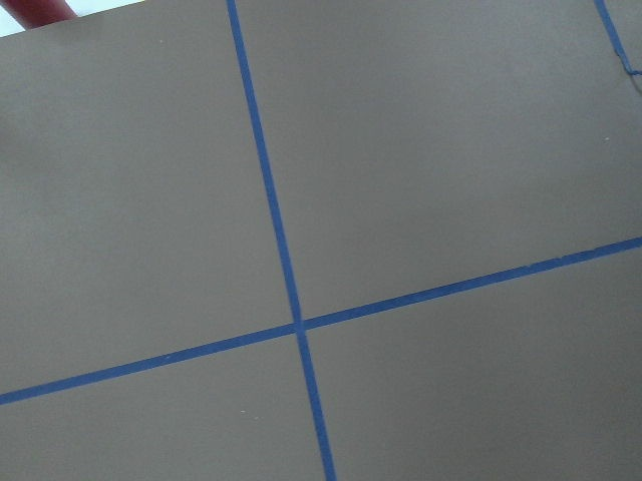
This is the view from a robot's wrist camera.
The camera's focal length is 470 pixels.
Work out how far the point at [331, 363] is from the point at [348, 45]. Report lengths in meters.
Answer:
0.331m.
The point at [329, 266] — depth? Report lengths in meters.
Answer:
0.458m.
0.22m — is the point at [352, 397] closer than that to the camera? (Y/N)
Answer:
N.
